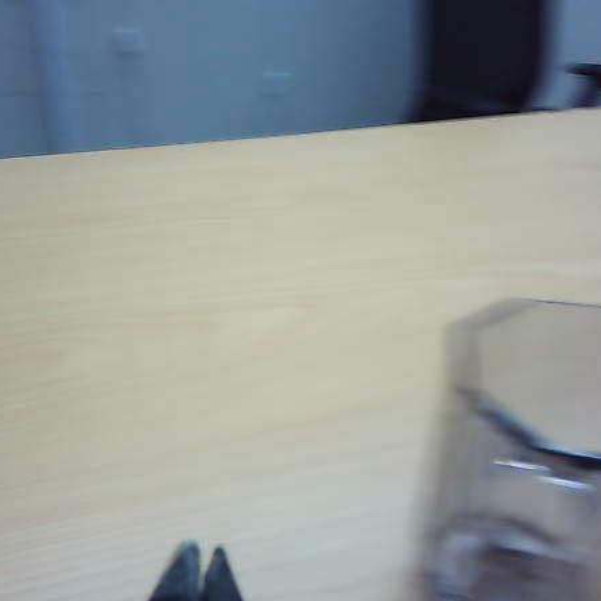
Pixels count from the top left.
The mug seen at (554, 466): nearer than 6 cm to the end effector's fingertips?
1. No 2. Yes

1

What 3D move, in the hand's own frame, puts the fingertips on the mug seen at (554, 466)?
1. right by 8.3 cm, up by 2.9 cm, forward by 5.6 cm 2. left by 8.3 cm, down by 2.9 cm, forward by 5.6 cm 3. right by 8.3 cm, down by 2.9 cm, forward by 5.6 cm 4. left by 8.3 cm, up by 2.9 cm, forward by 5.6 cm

3

